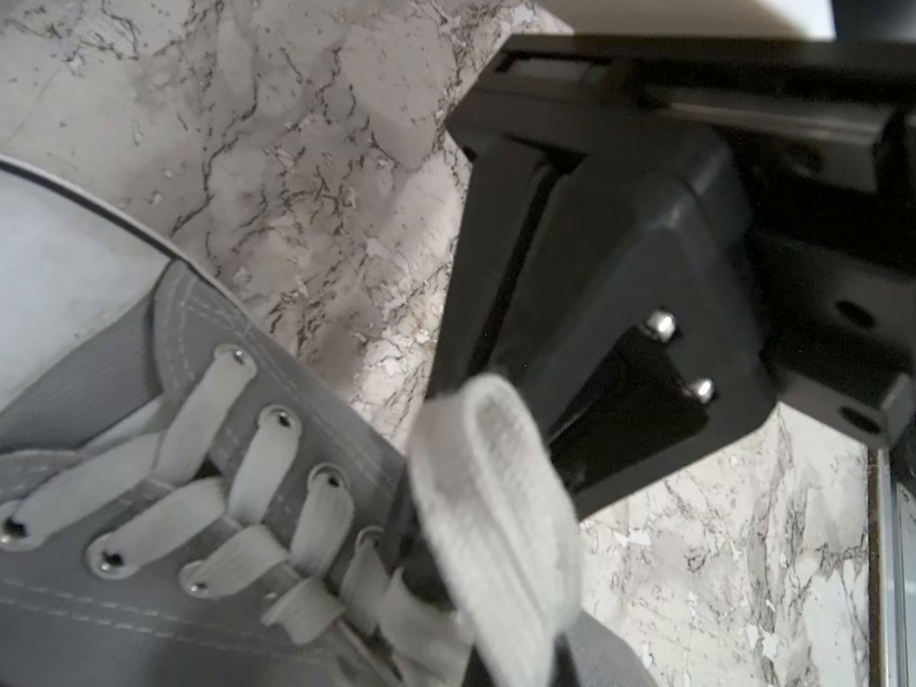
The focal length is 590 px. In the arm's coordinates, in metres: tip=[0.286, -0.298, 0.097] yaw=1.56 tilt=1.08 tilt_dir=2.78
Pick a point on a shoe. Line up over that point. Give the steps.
Shoe: at (56, 501)
Going straight down, the gripper lands at: (344, 668)
Error right in the image ≈ -0.070 m
Error up in the image ≈ 0.023 m
Image right, in the arm's axes = (cos(yaw), sin(yaw)) = (cos(1.56), sin(1.56)) = (0.011, 1.000)
Image up, in the arm's axes = (-sin(yaw), cos(yaw)) = (-1.000, 0.011)
Move = error right × image right + error up × image up = -0.070 × (0.011, 1.000) + 0.023 × (-1.000, 0.011) = (-0.024, -0.070) m
Goal = tip + move = (0.286, -0.298) + (-0.024, -0.070) = (0.262, -0.368) m
Length of the move = √((-0.024)² + (-0.070)²) = 0.074 m
Lined up before the move (within 0.02 m)? 0.074 ≥ 0.02, so no
